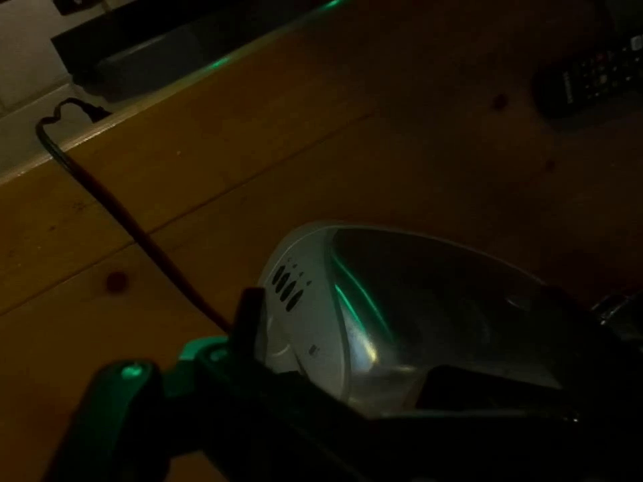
1. What's the distance from my viewpoint to the toaster at 426,300 in mm?
Close to 285 mm.
2. What is the distance between the camera and the buttons at 289,288 in mm?
Roughly 328 mm.
3. The spot at pixel 11,88 — depth in mm?
I'd say 1107 mm.
4. Estimate depth: the spot at pixel 595,106. I need it in mm.
436 mm, roughly.
5. If you measured from the camera, would the spot at pixel 439,320 or the spot at pixel 215,258 be closer?
The spot at pixel 439,320, by the look of it.
6. Give me the depth of the spot at pixel 79,39. I need it in mm.
The camera is 969 mm from the spot at pixel 79,39.
